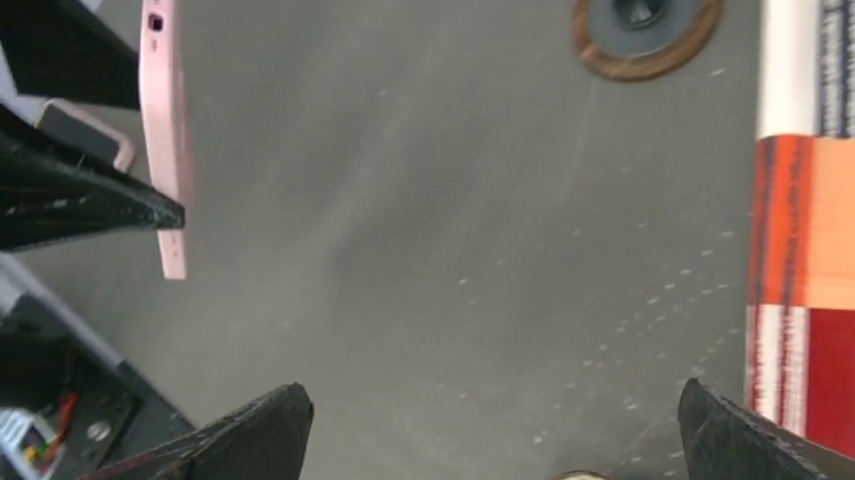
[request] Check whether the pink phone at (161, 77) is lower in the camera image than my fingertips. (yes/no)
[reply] No.
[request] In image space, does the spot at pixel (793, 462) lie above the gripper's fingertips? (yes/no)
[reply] No.
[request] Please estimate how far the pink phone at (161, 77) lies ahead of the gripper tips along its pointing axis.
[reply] 15.1 cm in the pointing direction.
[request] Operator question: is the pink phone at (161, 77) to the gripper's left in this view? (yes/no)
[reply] yes
